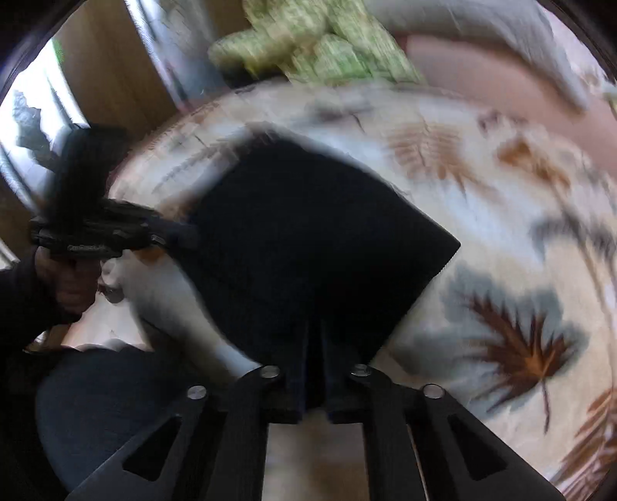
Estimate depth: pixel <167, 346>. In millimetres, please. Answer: Maybe 173mm.
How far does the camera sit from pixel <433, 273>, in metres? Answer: Around 0.153m.
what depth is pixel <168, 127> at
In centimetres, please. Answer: 56.2cm.
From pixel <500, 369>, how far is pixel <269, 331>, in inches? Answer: It's about 6.1in.
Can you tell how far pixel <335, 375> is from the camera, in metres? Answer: Close to 0.074m.
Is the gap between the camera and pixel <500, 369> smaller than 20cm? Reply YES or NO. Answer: YES
